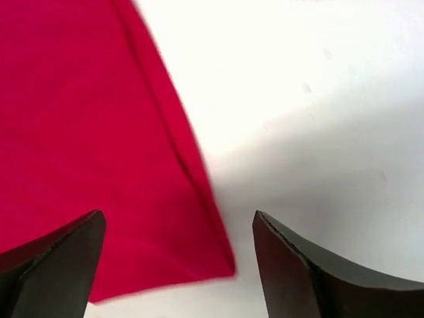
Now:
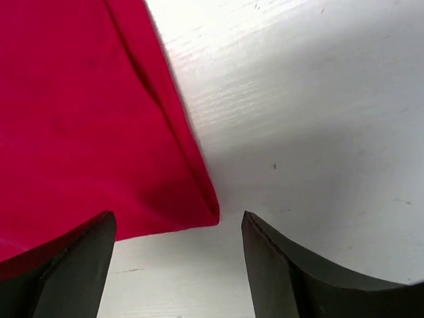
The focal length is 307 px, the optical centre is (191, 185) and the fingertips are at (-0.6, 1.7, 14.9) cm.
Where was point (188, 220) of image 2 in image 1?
[207, 271]
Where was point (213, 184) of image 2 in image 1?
[228, 236]
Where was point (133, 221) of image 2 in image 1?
[160, 272]
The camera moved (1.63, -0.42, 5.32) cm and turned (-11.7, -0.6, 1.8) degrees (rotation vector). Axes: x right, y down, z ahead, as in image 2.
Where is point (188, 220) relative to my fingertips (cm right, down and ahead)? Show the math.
Same point in image 1: (207, 271)
Lens distortion: small
Corrected for the turn = (207, 271) rotated by (11.7, 0.6, -1.8) degrees = (211, 206)
Parallax in x = 211 − 188 = 23 px
Pixels from centre = 211 − 191 = 20 px
Depth = (focal length × move right − pixels from centre × move ahead) / parallax = (307 × 1.63 − 20 × 5.32) / 23 = (500.41 − 106.4) / 23 = 394.01 / 23 = 17.1 cm
Right of the camera = (x − centre x) × depth / focal length = (188 − 191) × 17.1 / 307 = -0.2 cm
Down from the camera = (y − centre y) × depth / focal length = (220 − 185) × 17.1 / 307 = 1.9 cm
Offset = (right, down, depth) − fingertips = (-0.2, 1.9, 17.1) − (-0.6, 1.7, 14.9) = (0.4, 0.2, 2.2) cm
Would closing now pinch that exact spot? no
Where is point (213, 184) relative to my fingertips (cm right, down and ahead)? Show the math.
Same point in image 1: (228, 236)
Lens distortion: small
Corrected for the turn = (228, 236) rotated by (11.7, 0.6, -1.8) degrees = (231, 172)
Parallax in x = 231 − 213 = 18 px
Pixels from centre = 231 − 191 = 40 px
Depth = (focal length × move right − pixels from centre × move ahead) / parallax = (307 × 1.63 − 40 × 5.32) / 18 = (500.41 − 212.8) / 18 = 287.61 / 18 = 16.0 cm
Right of the camera = (x − centre x) × depth / focal length = (213 − 191) × 16.0 / 307 = 1.1 cm
Down from the camera = (y − centre y) × depth / focal length = (184 − 185) × 16.0 / 307 = -0.1 cm
Offset = (right, down, depth) − fingertips = (1.1, -0.1, 16.0) − (-0.6, 1.7, 14.9) = (1.7, -1.8, 1.1) cm
Would closing now pinch that exact spot? no
